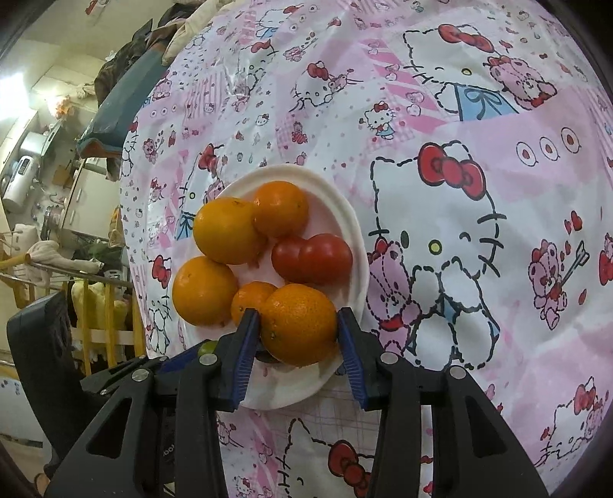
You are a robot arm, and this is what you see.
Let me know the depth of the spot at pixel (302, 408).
approximately 5.9 inches
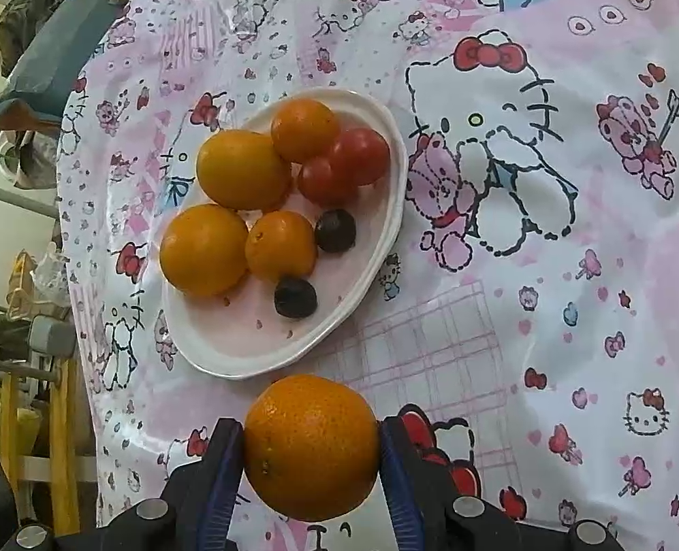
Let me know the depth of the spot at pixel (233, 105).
approximately 13.0 inches
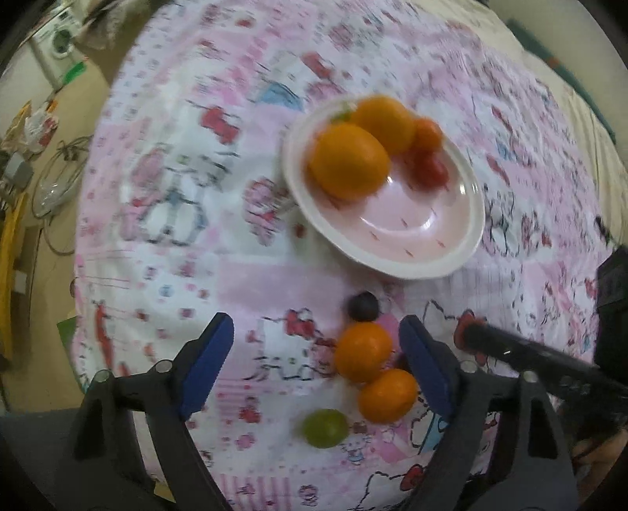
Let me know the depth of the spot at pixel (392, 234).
approximately 7.8 inches
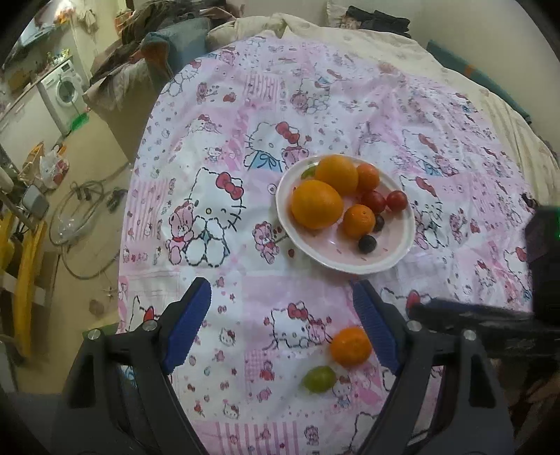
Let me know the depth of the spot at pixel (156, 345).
approximately 2.4 inches
